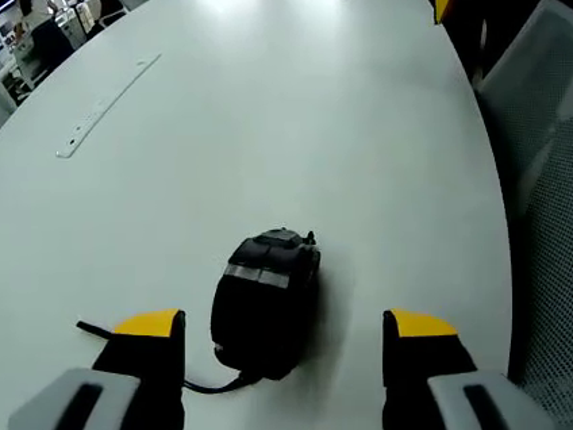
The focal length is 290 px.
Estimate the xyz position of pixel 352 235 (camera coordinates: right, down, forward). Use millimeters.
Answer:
(54, 18, 234)

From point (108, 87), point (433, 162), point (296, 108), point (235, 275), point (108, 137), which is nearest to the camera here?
point (235, 275)

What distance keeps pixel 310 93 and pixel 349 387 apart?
32.6 centimetres

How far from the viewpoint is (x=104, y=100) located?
433mm

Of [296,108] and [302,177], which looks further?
[296,108]

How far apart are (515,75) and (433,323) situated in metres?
0.355

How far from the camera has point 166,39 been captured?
0.550m

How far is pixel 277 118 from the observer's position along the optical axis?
324 millimetres

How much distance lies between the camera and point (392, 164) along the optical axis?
10.49 inches

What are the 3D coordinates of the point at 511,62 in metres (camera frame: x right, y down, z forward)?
(0.295, -0.191, 0.247)

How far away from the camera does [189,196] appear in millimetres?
279

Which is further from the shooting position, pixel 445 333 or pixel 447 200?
pixel 447 200

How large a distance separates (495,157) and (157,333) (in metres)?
0.386

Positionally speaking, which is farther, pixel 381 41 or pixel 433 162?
pixel 381 41

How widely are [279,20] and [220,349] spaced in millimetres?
607

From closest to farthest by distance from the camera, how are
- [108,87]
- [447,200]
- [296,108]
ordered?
[447,200], [296,108], [108,87]

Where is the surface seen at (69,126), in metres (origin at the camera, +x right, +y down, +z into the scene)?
(-0.420, -0.154, 0.413)

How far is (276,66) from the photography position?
0.391 m

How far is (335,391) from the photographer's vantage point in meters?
0.172

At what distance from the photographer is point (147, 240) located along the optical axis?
257mm

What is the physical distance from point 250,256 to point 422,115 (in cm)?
27.1

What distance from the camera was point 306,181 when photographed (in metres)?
0.269

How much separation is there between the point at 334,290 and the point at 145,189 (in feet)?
0.743
